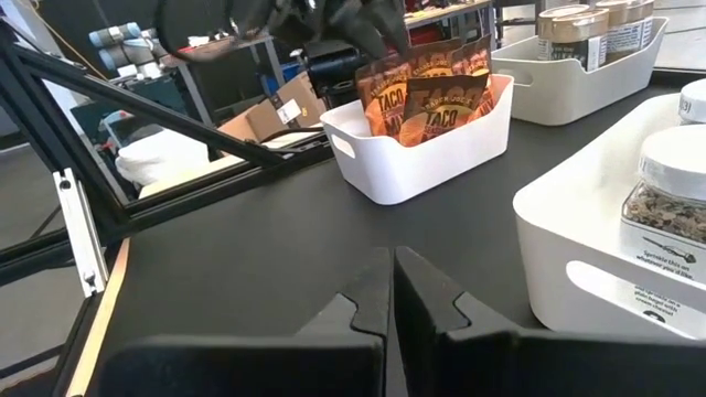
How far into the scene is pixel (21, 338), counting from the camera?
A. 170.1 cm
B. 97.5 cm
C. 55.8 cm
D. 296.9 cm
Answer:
A.
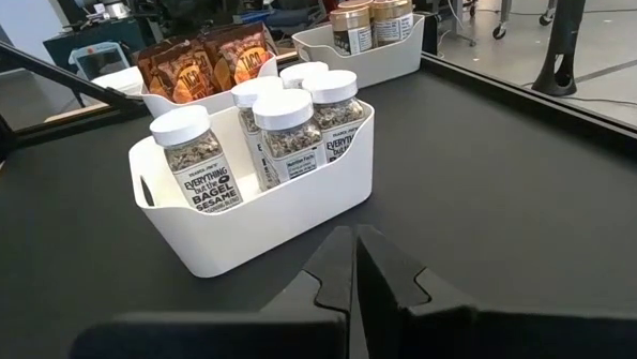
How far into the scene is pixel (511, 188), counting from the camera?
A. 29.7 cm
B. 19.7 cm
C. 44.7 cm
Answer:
A.
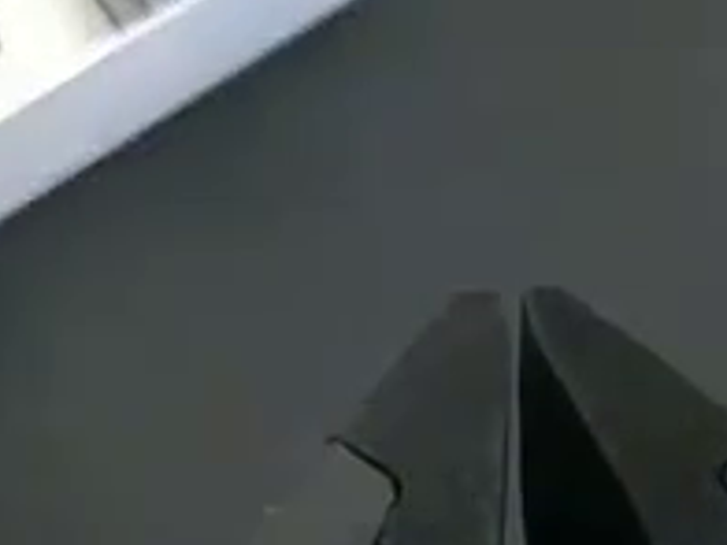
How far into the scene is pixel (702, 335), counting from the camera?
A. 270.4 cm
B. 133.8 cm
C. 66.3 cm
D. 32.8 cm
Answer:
D.
